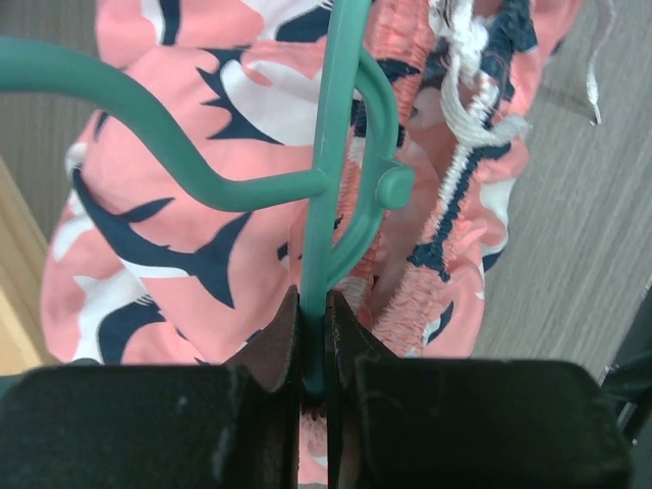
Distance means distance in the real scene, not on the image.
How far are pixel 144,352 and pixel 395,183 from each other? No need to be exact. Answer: 18 cm
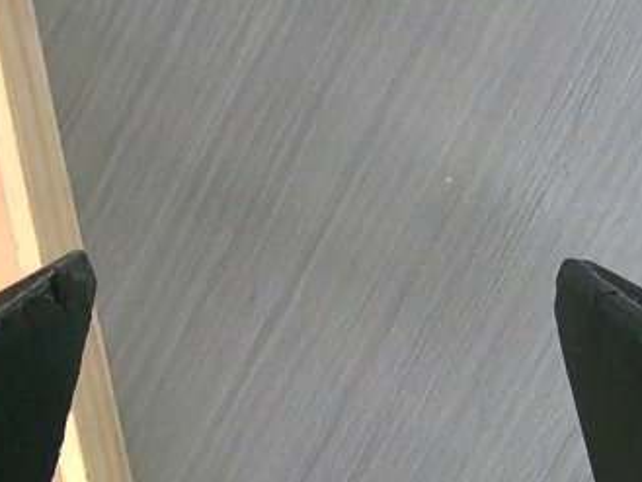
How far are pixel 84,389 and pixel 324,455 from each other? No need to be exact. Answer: 16 cm
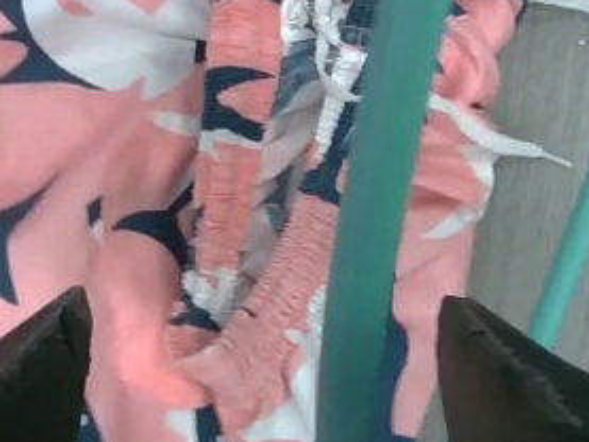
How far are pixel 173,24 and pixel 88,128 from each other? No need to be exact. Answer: 5 cm
